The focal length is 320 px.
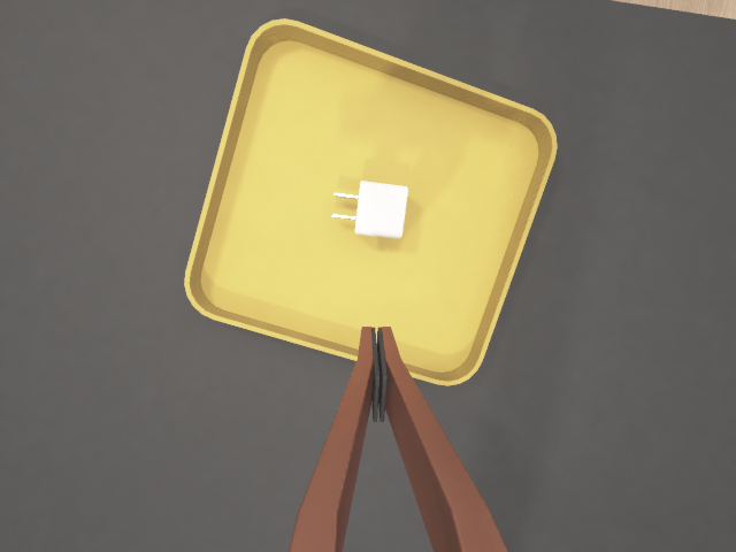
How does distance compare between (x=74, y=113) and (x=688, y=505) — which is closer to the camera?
(x=74, y=113)

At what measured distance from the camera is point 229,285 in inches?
8.11

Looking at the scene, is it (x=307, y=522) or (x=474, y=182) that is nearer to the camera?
(x=307, y=522)

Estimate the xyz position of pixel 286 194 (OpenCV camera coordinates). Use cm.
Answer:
(-5.2, -5.2, 20.2)

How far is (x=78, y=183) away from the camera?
7.80 inches

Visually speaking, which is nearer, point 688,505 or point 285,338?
point 285,338

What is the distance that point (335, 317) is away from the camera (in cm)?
21.2

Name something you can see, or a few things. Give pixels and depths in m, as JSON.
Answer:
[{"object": "tray", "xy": [335, 139], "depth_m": 0.200}, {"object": "charger", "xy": [378, 209], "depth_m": 0.186}]

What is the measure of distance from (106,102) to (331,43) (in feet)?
0.469

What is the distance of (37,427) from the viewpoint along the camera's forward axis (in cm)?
21.2

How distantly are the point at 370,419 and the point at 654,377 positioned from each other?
210 mm

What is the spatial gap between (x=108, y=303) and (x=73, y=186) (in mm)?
76

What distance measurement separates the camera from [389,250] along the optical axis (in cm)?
20.9

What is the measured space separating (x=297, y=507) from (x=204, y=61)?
0.305m

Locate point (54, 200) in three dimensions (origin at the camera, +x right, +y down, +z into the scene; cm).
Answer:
(-19.7, -4.7, 19.8)

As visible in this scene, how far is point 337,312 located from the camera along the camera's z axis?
0.211 meters

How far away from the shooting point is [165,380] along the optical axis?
21.3cm

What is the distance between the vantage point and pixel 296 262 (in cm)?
20.7
